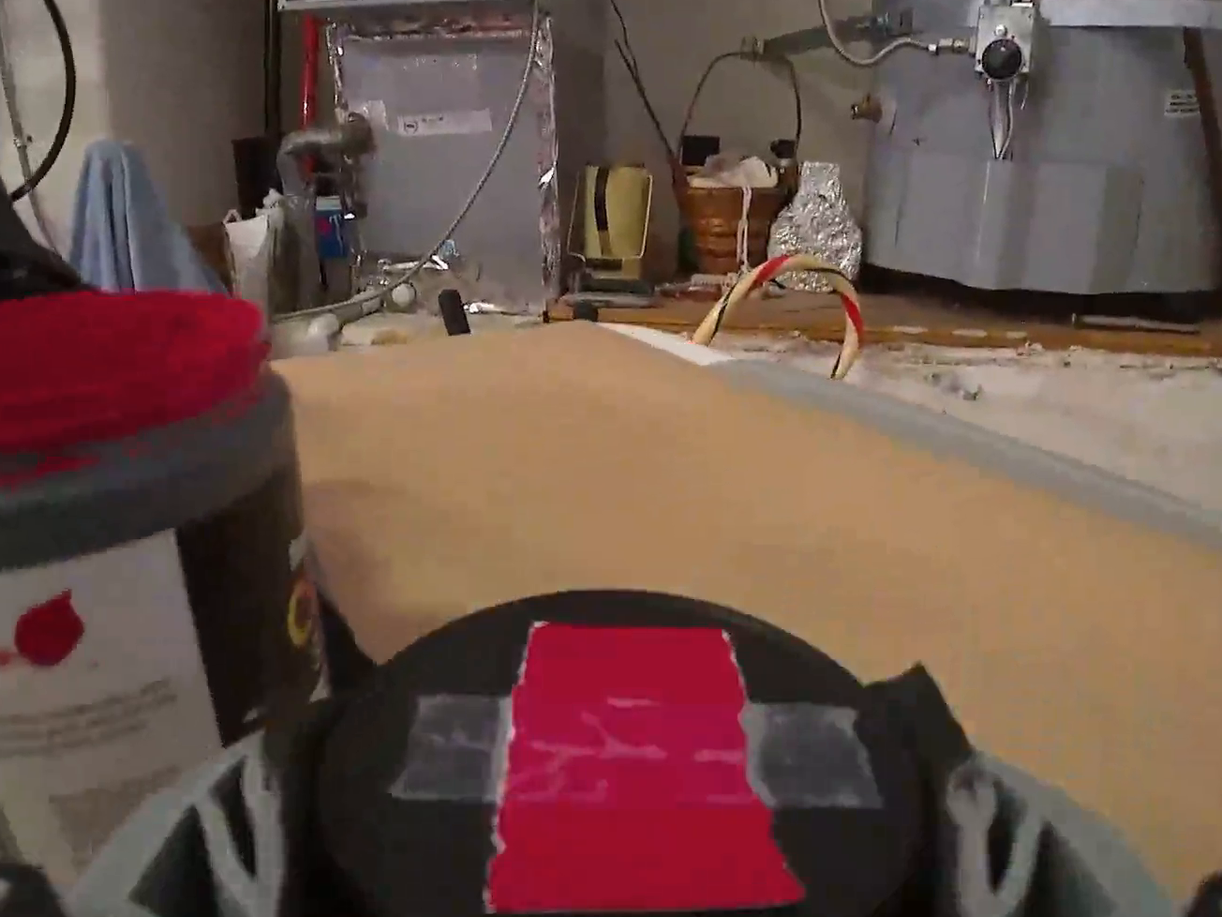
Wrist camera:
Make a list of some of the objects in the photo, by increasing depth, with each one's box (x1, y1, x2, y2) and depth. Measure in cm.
1. blue cloth: [69, 141, 226, 294], 105.5 cm
2. wicker basket: [676, 172, 790, 276], 153.7 cm

